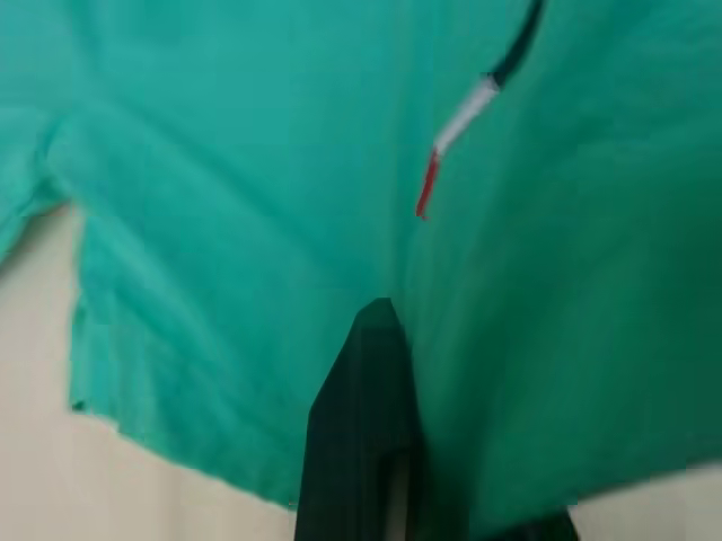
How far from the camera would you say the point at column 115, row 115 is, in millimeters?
176 millimeters.
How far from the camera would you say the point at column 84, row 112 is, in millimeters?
179 millimeters.
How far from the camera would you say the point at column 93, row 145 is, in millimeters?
175 millimeters.
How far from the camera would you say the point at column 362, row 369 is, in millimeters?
69 millimeters.
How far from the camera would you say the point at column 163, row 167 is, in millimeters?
163 millimeters.
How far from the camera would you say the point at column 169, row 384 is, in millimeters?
143 millimeters.
